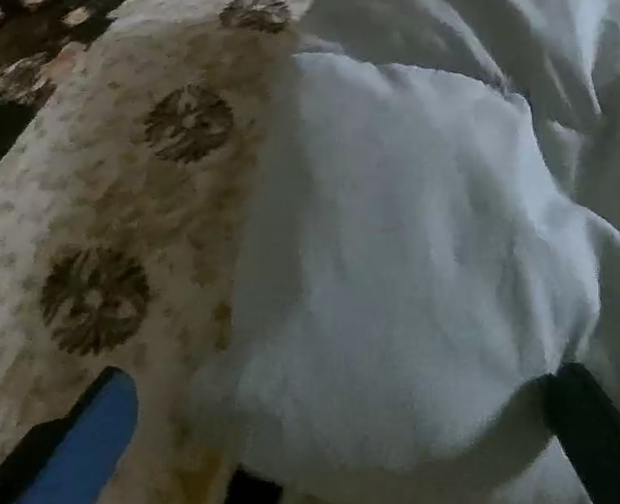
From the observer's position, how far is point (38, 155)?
0.649 ft

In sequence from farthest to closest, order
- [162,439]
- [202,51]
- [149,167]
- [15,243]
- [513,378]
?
[202,51], [149,167], [15,243], [162,439], [513,378]

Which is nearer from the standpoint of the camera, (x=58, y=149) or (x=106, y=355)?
(x=106, y=355)

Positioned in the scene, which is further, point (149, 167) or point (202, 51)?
point (202, 51)

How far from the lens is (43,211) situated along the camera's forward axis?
183mm

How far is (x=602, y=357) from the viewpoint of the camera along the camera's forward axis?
0.332ft

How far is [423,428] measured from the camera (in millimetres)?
95

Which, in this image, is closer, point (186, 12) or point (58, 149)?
point (58, 149)

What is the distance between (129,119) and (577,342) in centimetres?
19.9

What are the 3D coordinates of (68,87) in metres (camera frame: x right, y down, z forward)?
(-0.121, -0.080, 0.221)

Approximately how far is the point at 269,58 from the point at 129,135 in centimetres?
8.3

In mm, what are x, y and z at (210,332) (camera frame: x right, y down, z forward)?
(-33, 27, 165)

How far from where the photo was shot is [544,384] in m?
0.097

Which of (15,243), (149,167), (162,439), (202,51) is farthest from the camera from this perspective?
(202,51)

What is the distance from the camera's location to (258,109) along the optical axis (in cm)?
22.3

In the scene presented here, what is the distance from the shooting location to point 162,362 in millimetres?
158

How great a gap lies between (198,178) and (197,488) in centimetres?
11.9

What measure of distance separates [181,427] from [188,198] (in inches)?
3.52

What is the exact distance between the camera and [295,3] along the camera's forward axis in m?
0.271

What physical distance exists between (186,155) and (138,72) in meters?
0.065

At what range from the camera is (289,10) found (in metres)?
0.267

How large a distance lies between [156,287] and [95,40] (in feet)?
0.520

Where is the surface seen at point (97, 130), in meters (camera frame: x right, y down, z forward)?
(-0.096, -0.054, 0.208)
